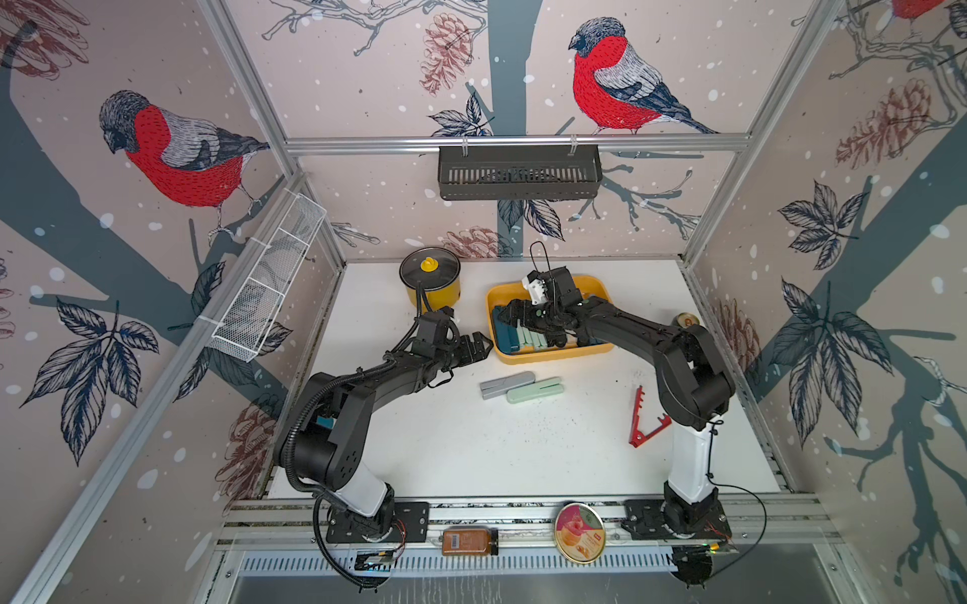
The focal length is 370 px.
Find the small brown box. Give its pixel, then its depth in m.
(457, 540), 0.690 m
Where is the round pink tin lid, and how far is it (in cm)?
(579, 532), 70.4 cm
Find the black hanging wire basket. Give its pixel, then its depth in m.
(489, 172), 1.082 m
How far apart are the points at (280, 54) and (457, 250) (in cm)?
68.3
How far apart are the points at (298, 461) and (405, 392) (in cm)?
20.5
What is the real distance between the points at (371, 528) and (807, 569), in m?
0.839
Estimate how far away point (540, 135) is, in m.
0.963
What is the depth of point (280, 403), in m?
0.953
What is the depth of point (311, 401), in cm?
44.5
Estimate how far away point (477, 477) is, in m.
0.808
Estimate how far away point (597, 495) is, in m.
0.780
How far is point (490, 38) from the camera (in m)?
0.805
